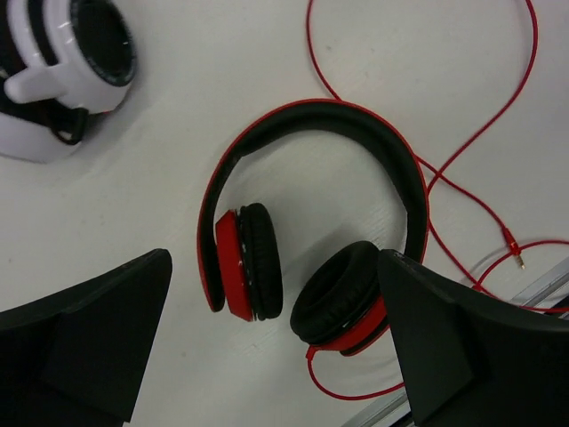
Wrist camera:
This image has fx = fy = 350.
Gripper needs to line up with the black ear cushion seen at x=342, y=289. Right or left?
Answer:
right
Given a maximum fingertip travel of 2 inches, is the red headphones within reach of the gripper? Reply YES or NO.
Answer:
NO
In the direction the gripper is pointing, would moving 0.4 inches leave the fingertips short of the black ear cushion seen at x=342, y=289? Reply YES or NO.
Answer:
YES
